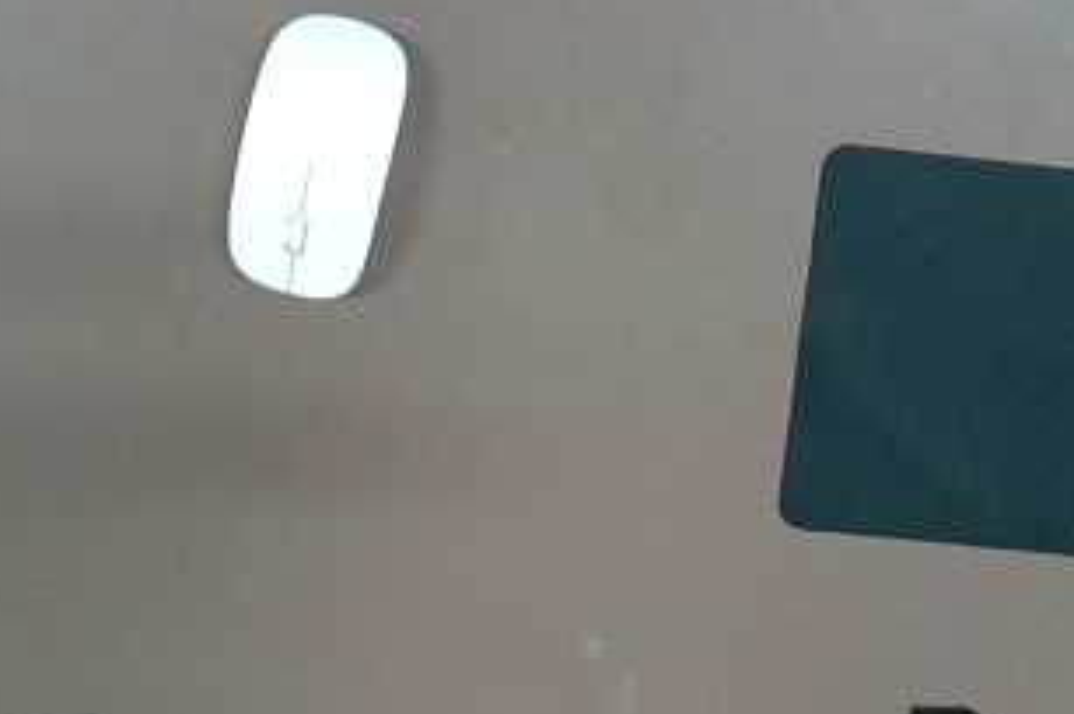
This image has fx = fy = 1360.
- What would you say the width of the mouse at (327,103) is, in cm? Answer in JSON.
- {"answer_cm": 5.8}
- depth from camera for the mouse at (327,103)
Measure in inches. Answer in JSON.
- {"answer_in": 20.8}
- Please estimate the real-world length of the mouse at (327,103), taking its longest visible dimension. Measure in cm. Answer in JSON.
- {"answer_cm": 11.0}
